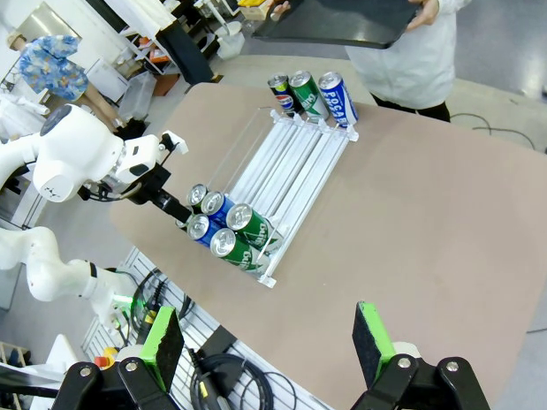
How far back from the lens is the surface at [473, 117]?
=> about 4.9 ft
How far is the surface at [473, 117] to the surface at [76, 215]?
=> about 11.9 ft
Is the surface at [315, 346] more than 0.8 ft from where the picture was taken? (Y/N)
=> Y
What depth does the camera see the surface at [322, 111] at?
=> about 2.4 ft
